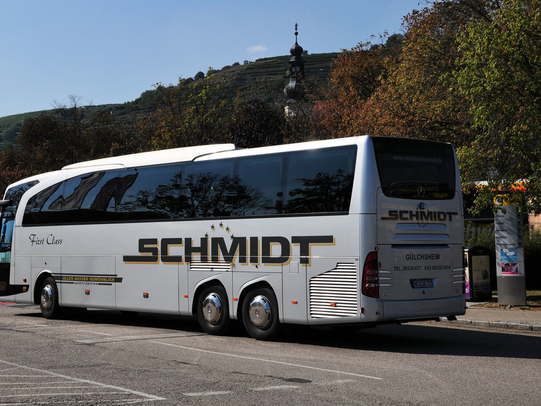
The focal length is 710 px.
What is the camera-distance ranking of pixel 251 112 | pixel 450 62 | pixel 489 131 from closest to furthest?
pixel 489 131
pixel 450 62
pixel 251 112

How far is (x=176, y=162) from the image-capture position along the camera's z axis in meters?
14.1

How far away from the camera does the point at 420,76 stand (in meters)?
23.6

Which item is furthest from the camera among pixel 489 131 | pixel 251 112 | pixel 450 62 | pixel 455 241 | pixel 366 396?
pixel 251 112

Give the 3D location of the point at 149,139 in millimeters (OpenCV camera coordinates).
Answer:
(-9499, -4999, 55284)

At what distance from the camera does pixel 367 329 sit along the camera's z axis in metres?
14.5

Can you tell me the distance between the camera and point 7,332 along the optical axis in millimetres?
13393

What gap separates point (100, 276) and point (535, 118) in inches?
466

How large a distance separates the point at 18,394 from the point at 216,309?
5844mm

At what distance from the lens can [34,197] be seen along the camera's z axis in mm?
17262

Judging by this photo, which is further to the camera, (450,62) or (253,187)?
(450,62)

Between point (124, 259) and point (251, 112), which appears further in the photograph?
point (251, 112)

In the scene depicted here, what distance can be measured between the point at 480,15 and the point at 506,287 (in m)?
9.87

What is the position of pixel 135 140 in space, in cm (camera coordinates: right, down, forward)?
(-1365, -631, 7158)

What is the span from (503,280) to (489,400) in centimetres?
1201

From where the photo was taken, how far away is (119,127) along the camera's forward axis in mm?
70851

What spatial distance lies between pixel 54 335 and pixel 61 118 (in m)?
47.8

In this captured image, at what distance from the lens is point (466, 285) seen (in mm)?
20206

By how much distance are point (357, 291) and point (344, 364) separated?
1.49 meters

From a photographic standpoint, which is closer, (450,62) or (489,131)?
(489,131)

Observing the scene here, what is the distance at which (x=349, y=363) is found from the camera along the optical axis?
9.81 meters

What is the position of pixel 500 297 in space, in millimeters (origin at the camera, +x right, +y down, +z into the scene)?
(6039, 2479, 18766)

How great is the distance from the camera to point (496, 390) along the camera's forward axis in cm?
779
